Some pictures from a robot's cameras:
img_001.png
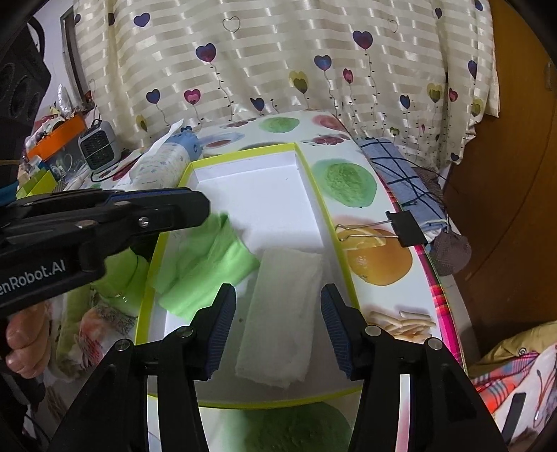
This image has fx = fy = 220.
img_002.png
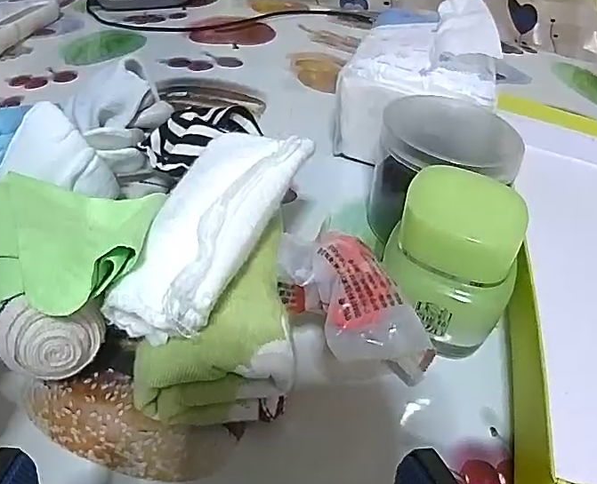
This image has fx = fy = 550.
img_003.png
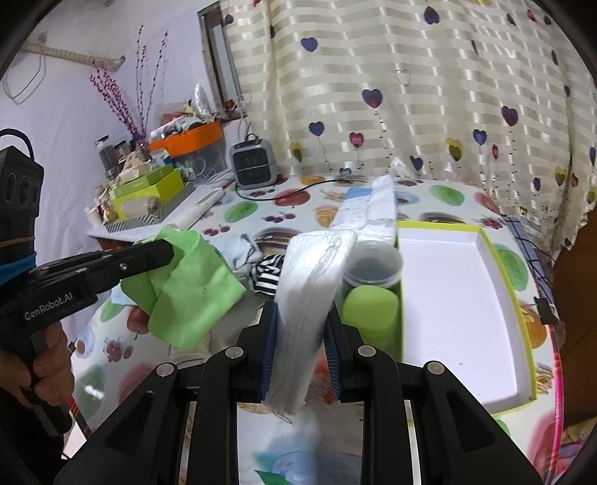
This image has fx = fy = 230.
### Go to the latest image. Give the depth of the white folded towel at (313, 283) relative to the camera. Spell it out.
eleven centimetres

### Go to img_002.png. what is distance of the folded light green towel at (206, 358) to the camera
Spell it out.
seventeen centimetres

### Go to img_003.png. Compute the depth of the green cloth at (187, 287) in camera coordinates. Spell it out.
fifteen centimetres

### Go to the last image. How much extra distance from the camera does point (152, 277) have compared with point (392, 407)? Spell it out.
nine centimetres

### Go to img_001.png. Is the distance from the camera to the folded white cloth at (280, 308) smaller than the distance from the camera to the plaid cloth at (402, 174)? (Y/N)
Y

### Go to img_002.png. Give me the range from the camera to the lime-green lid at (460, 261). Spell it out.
nineteen centimetres

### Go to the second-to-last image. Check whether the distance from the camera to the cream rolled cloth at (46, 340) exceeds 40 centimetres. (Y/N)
N

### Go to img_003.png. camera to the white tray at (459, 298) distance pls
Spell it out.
twenty-three centimetres

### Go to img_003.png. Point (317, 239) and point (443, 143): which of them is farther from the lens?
point (443, 143)

